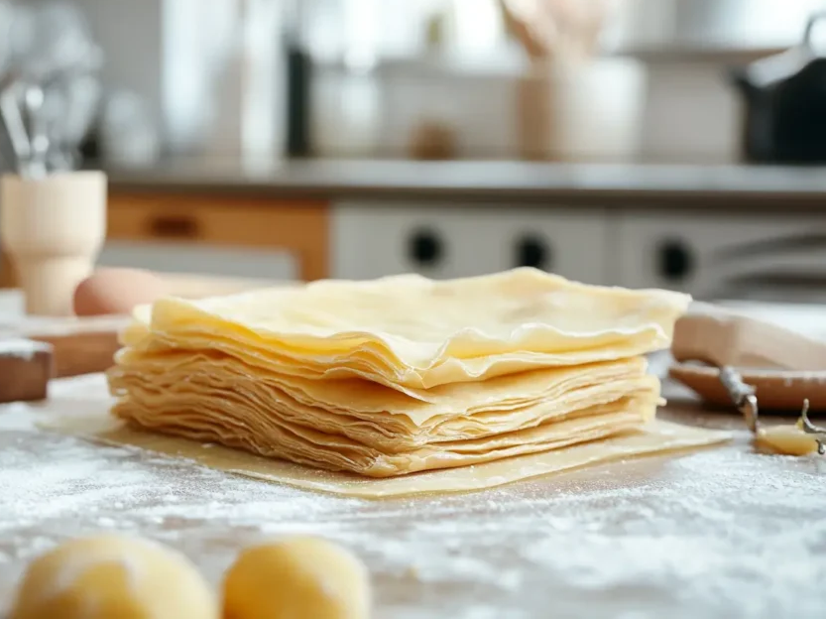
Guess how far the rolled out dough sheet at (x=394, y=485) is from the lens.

Approx. 36 in.

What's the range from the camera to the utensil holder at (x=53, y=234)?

Approx. 51 in.

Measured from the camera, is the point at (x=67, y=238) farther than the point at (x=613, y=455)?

Yes.

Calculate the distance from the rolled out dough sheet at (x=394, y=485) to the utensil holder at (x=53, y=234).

Approx. 18 in.

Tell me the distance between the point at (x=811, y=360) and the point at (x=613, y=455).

Approx. 7 in.

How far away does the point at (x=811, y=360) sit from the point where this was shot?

Approx. 43 in.

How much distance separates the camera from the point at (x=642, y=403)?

Approx. 40 in.

